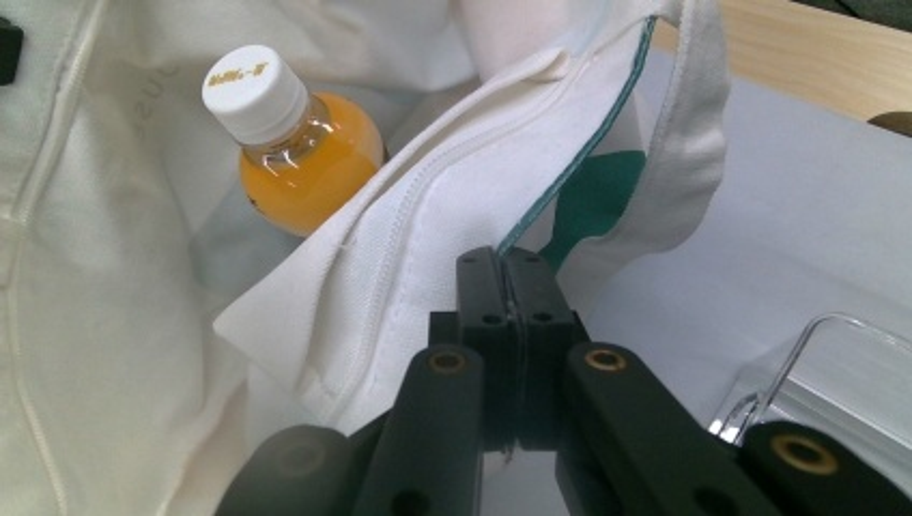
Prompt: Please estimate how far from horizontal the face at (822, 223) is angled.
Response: 0°

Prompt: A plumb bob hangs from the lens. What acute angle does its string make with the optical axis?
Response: 28°

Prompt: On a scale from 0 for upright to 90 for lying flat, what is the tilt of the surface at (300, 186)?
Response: 36°

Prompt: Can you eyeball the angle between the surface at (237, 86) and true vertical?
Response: 84°

